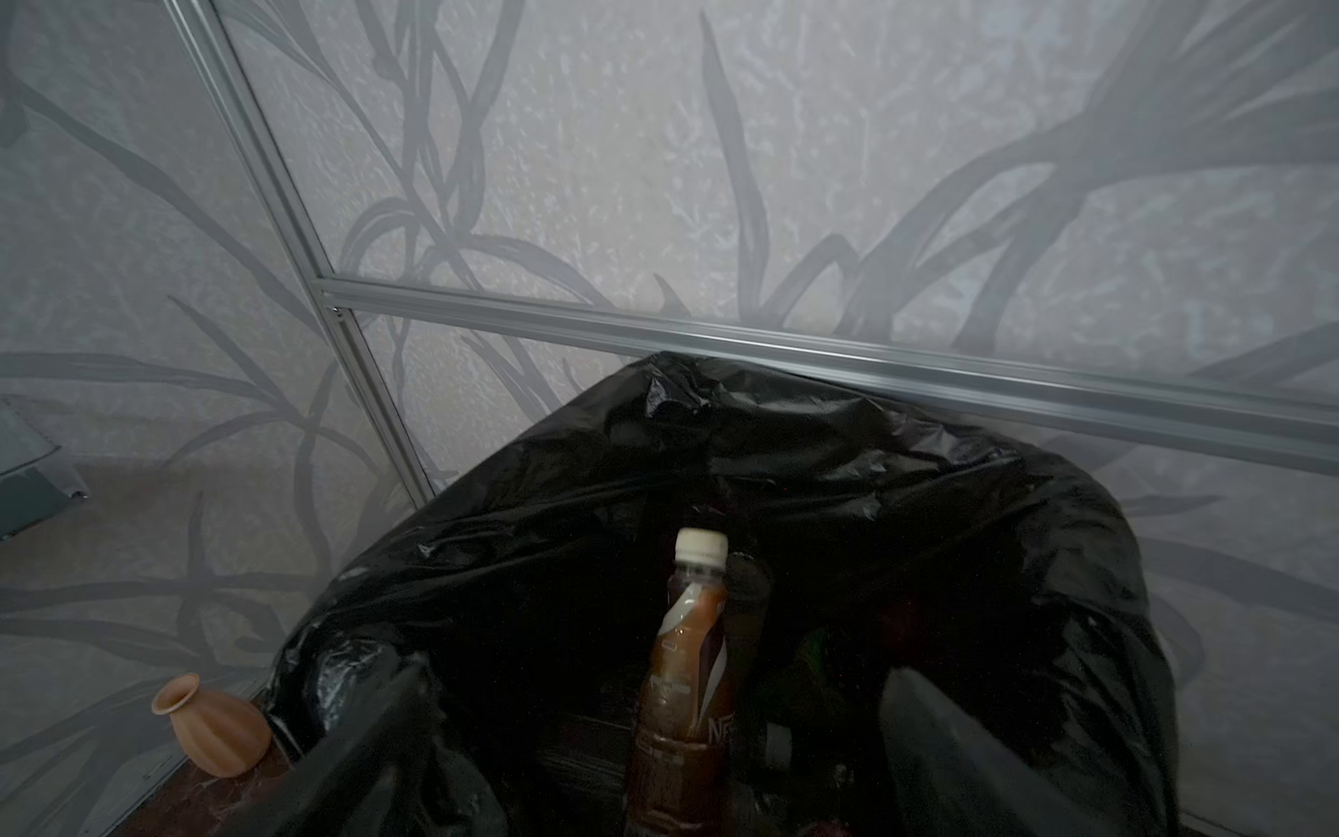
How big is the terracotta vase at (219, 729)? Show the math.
Actual size ≈ 12.6 cm
Edges: (170, 681), (255, 765)
Size in the image = √((255 − 170)² + (765 − 681)²) = 120 px
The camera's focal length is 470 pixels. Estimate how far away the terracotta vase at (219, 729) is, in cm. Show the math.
Distance from the camera = focal length × actual size / size in the image = 470 × 12.6 / 120 = 49.4 cm
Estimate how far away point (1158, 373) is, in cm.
28.7
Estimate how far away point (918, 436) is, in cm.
27.6
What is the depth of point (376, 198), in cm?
53.5
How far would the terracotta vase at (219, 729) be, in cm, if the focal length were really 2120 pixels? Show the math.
Distance from the camera = focal length × actual size / size in the image = 2120 × 12.6 / 120 = 222.6 cm
